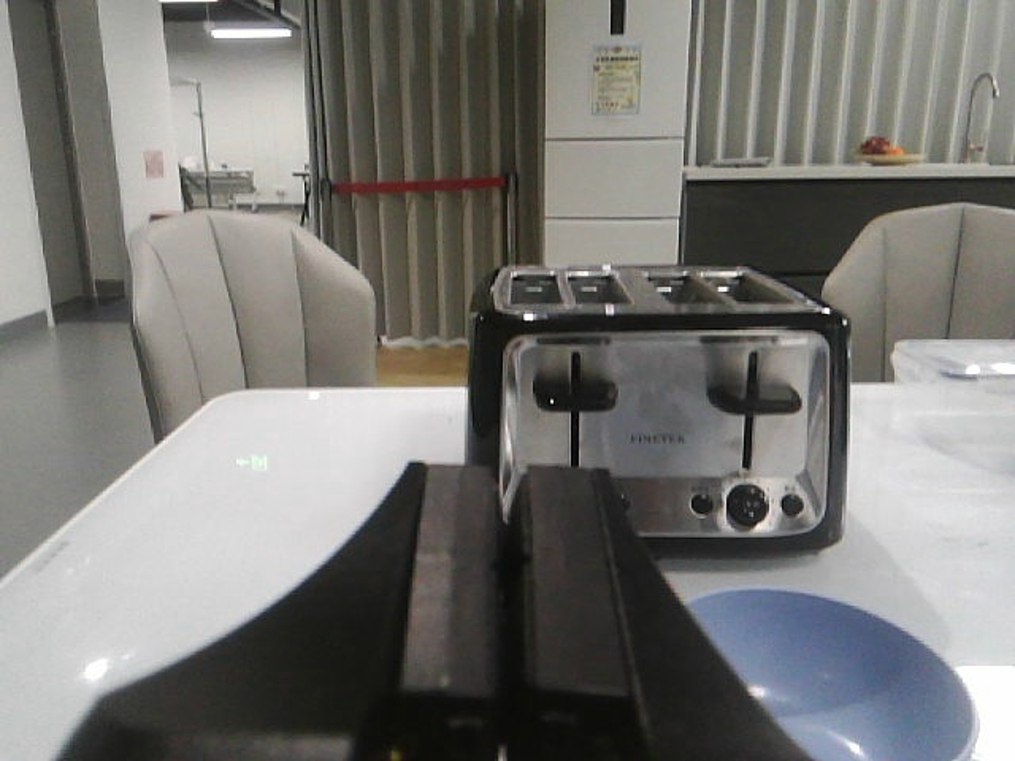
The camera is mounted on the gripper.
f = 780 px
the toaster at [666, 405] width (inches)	9.8
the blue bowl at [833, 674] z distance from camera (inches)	15.3
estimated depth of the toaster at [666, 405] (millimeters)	512
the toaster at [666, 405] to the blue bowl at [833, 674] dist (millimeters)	184
